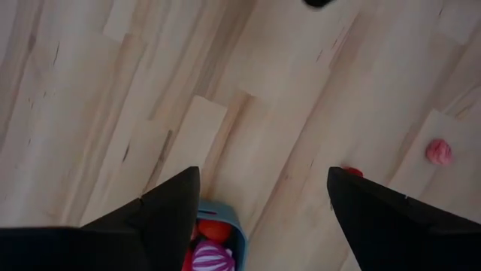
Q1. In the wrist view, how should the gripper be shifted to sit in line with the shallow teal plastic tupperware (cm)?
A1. left 4.3, down 12.3

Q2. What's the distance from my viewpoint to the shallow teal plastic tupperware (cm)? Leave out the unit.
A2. 28.6

